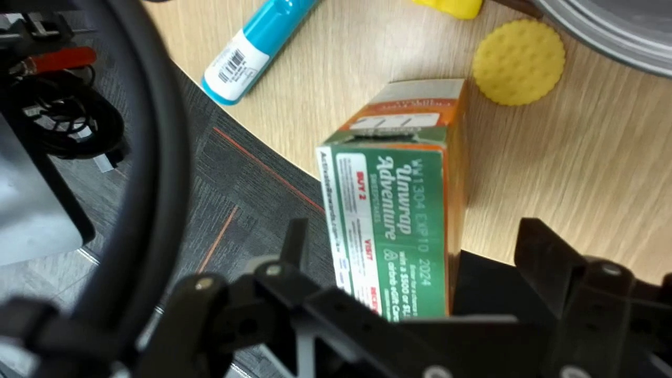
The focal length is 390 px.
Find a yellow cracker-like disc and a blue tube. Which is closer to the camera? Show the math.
Yellow cracker-like disc: pixel (519, 61), depth ≈ 21.9 cm
Blue tube: pixel (252, 53), depth ≈ 24.2 cm
Comparison: 21.9 < 24.2
Answer: yellow cracker-like disc
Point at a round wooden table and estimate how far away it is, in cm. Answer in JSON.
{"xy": [577, 157], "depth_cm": 23.4}
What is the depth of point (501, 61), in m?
0.222
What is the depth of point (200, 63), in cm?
29.0
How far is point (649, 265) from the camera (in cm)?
24.9
